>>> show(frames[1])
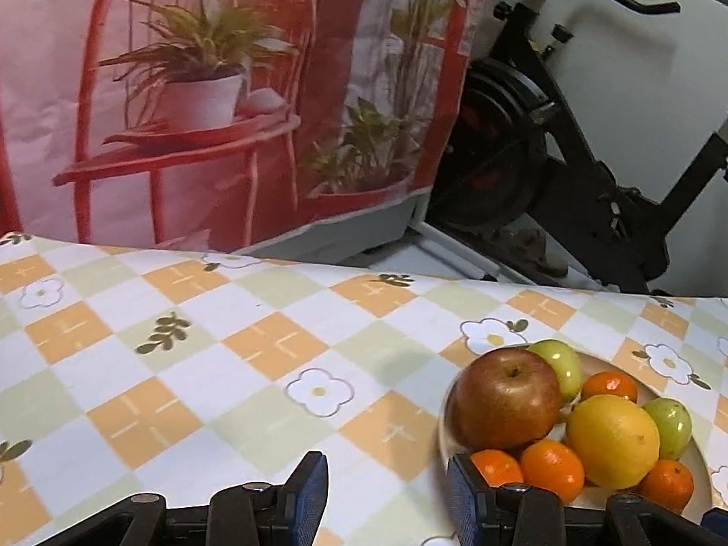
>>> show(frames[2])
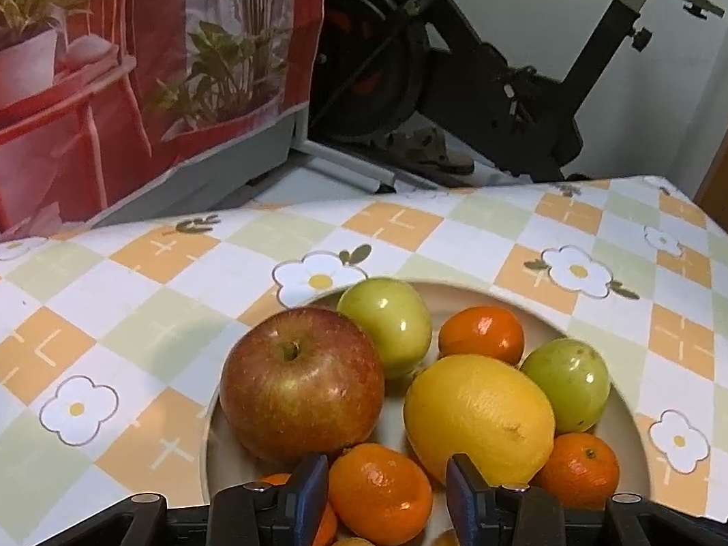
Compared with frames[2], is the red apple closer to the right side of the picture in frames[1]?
yes
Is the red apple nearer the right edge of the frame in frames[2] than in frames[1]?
no
